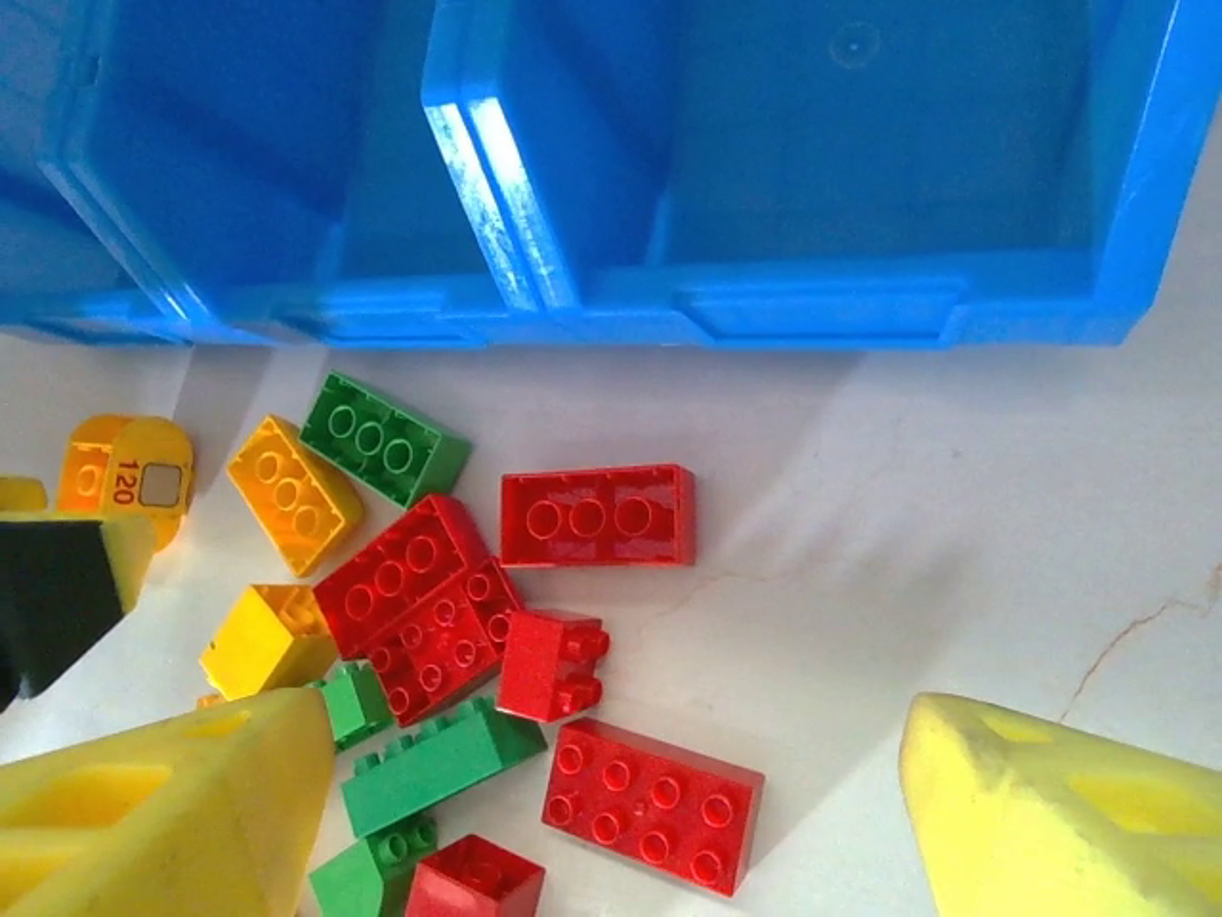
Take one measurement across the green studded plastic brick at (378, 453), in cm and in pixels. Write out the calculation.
Actual span ≈ 3.2 cm
Edges: (363, 481), (402, 409)
Span in the image = √((402 - 363)² + (481 - 409)²) = 82 px
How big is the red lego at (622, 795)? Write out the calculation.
Actual span ≈ 6.3 cm
Edges: (552, 772), (750, 837)
Span in the image = √((750 - 552)² + (837 - 772)²) = 208 px
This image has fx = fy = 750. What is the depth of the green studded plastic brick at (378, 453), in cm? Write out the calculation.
Depth = focal length × actual span / span in the image = 750 × 3.2 / 82 = 29.3 cm
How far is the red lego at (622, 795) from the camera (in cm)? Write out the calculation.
Depth = focal length × actual span / span in the image = 750 × 6.3 / 208 = 22.7 cm
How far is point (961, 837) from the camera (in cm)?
8.0
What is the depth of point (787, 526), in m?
0.242
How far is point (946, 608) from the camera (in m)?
0.220
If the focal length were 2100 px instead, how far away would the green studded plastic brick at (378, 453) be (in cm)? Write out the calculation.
Depth = focal length × actual span / span in the image = 2100 × 3.2 / 82 = 82.0 cm
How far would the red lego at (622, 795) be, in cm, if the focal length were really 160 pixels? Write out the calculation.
Depth = focal length × actual span / span in the image = 160 × 6.3 / 208 = 4.8 cm
